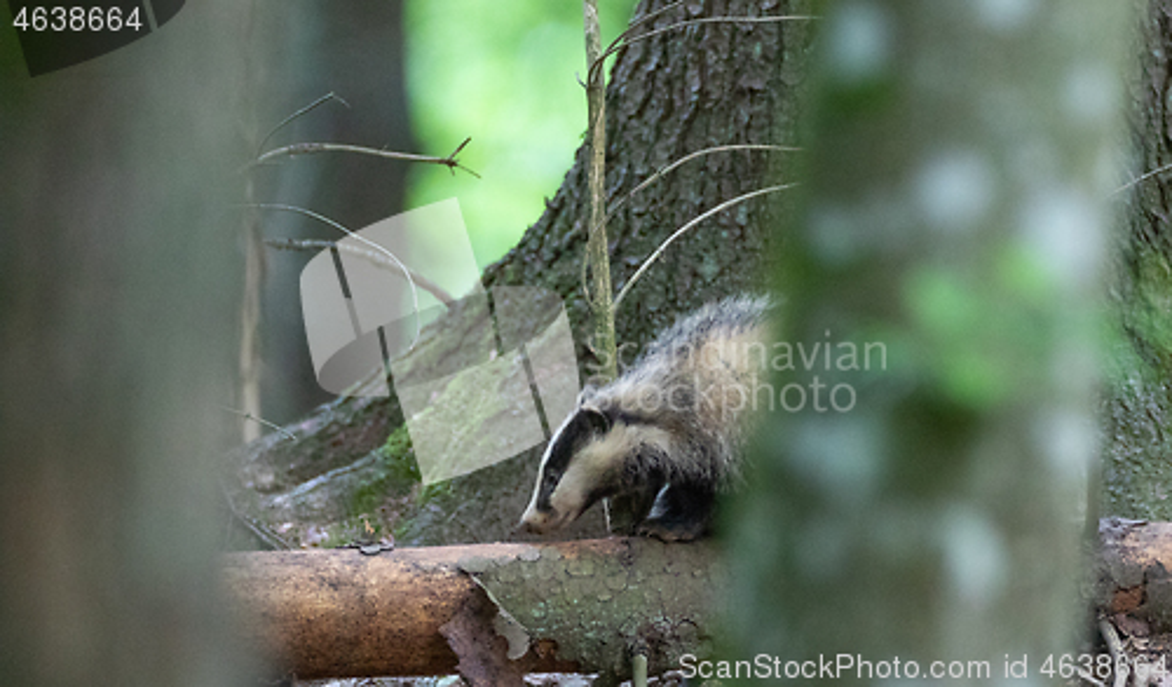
Who's closer to the camera, the badger at (662, 427) or the fallen log at (479, 610)? Return JSON.
=> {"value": "fallen log"}
Who's closer to the camera, pixel (849, 26) or pixel (673, 230)? Return JSON.
=> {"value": "pixel (849, 26)"}
Who's closer to the camera, pixel (863, 449) or pixel (132, 441)? Return JSON.
=> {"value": "pixel (863, 449)"}
From the badger at (662, 427), how far is the fallen log at (479, 610) (mm)? Return JSON.
=> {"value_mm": 393}
I need the actual distance from pixel (673, 230) to pixel (132, 441), not the on-screen one. In mm, please. Return JSON.
=> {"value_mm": 1287}
